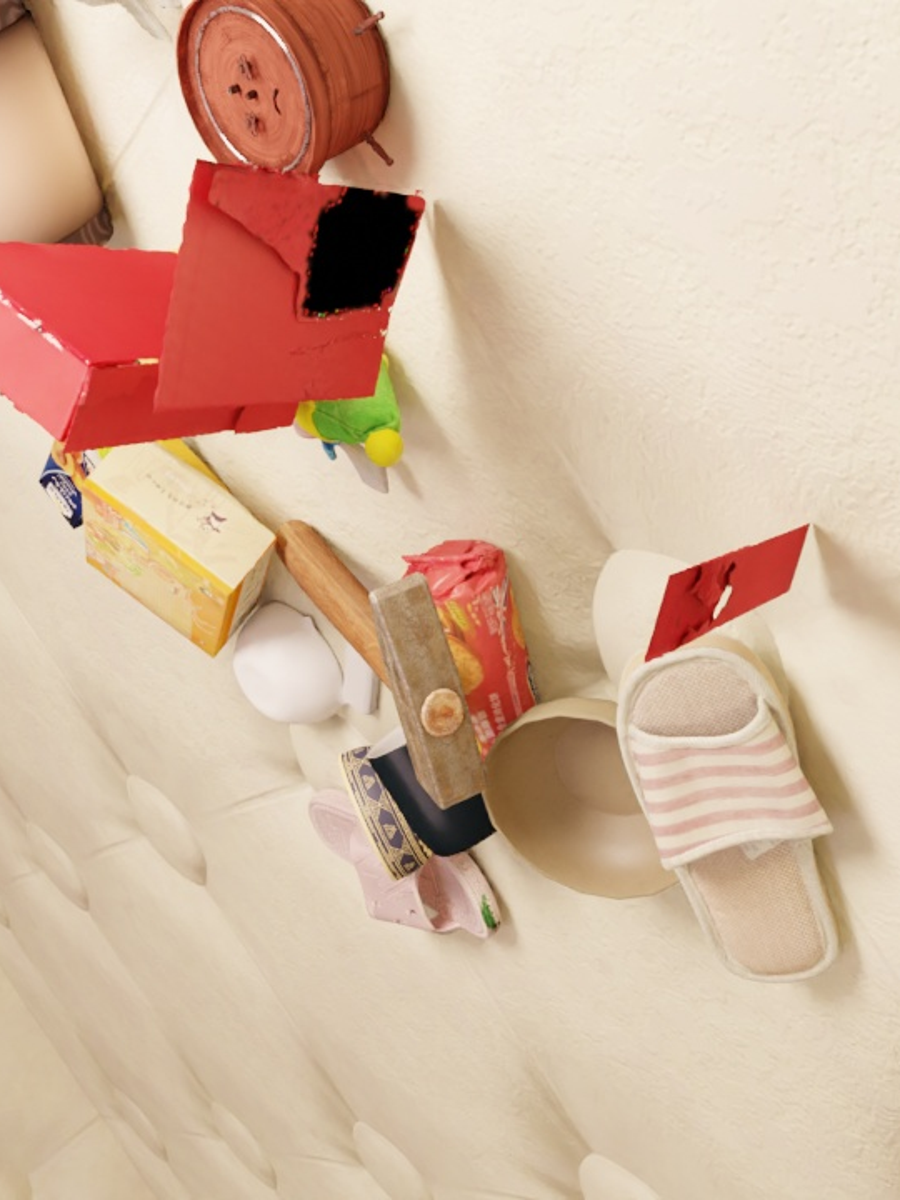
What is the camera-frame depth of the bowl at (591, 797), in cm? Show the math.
Edges: (546, 702), (615, 899)
True size parallel to the image plane ~ 13.9 cm
Size in pixels = sqrt((615 - 546)**2 + (899 - 702)**2) = 209 px
Focal length ~ 1530 px
Depth = focal length * true size / size in pixels = 1530 * 13.9 / 209 = 101.8 cm
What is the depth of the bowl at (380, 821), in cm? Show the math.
Edges: (341, 754), (414, 872)
True size parallel to the image plane ~ 11.3 cm
Size in pixels = sqrt((414 - 341)**2 + (872 - 754)**2) = 139 px
Depth = focal length * true size / size in pixels = 1530 * 11.3 / 139 = 124.4 cm
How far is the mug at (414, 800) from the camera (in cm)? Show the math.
Edges: (393, 733), (474, 847)
True size parallel to the image plane ~ 10.8 cm
Size in pixels = sqrt((474 - 393)**2 + (847 - 733)**2) = 140 px
Depth = focal length * true size / size in pixels = 1530 * 10.8 / 140 = 118.0 cm
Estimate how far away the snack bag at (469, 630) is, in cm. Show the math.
Edges: (445, 540), (519, 718)
True size parallel to the image plane ~ 13.3 cm
Size in pixels = sqrt((519 - 445)**2 + (718 - 540)**2) = 193 px
Depth = focal length * true size / size in pixels = 1530 * 13.3 / 193 = 105.4 cm
